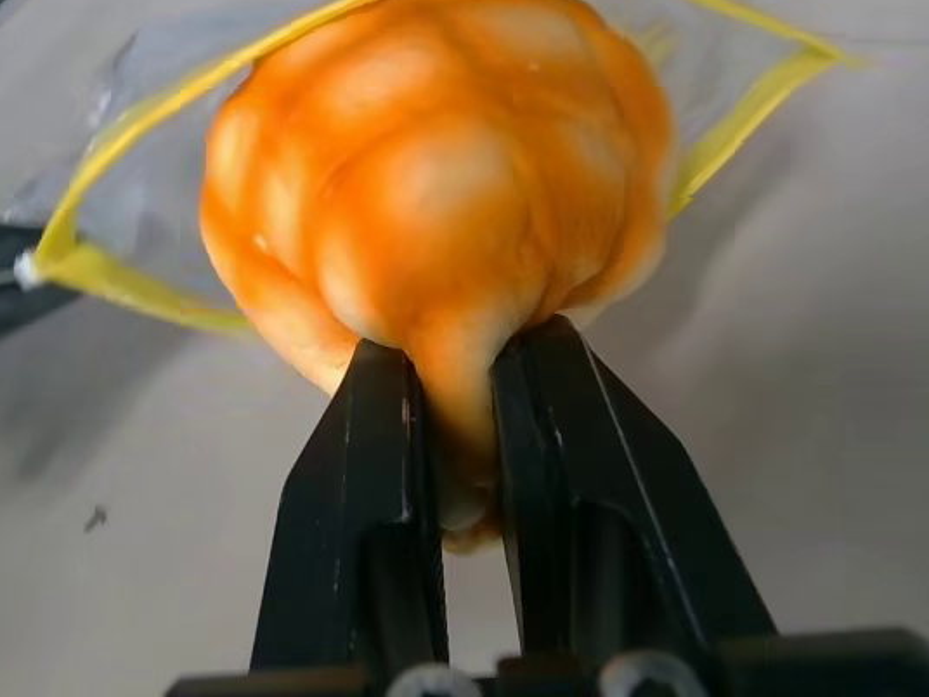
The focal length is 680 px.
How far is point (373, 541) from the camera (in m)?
0.061
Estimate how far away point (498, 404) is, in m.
0.069
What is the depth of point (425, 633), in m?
0.062
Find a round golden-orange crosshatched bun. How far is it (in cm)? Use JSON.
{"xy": [439, 172], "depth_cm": 7.2}
